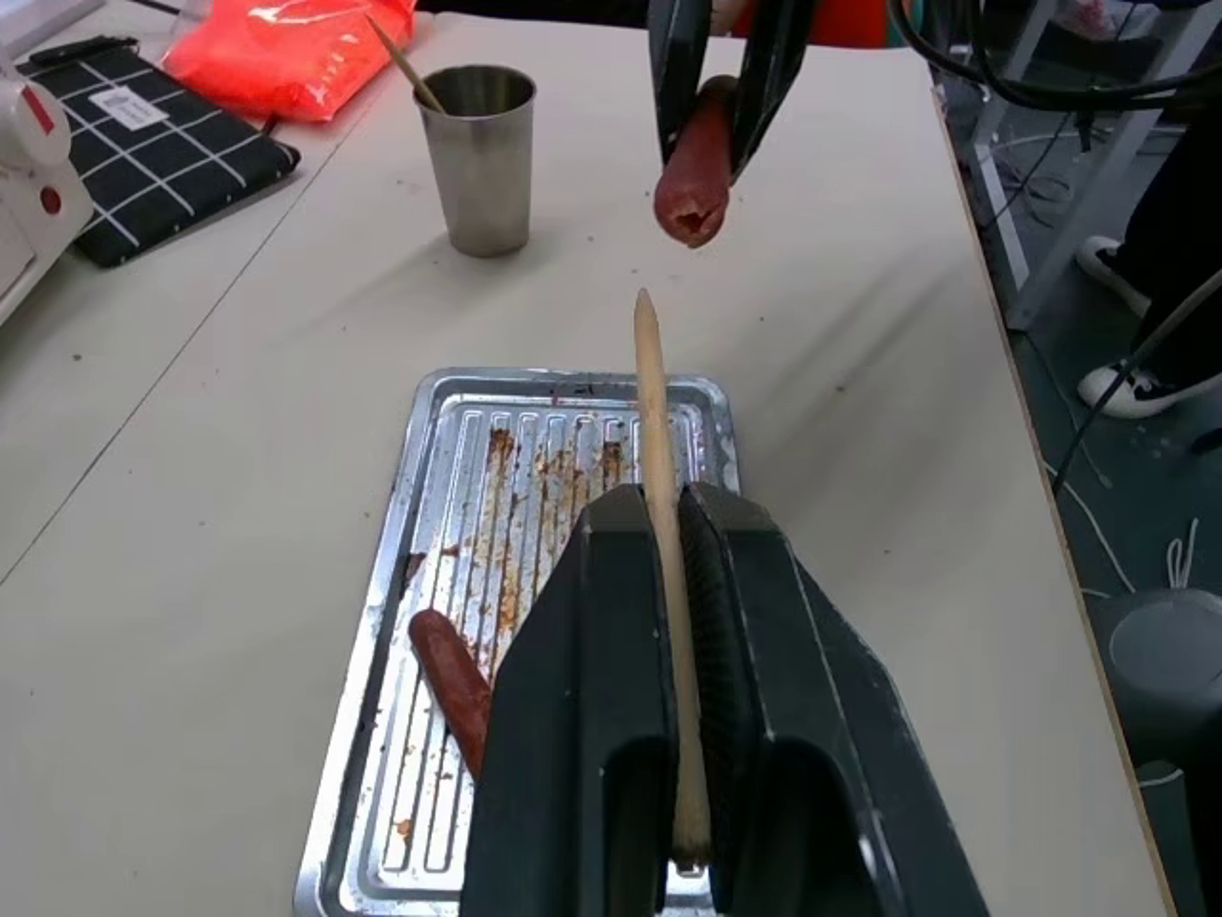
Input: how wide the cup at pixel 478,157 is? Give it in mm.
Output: 50 millimetres
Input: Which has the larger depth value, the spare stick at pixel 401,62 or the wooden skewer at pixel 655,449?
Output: the spare stick
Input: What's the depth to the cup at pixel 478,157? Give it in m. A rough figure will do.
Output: 0.37 metres
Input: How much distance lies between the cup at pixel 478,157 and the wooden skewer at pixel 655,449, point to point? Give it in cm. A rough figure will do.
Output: 31 centimetres
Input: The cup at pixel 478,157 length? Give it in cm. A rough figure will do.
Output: 10 centimetres
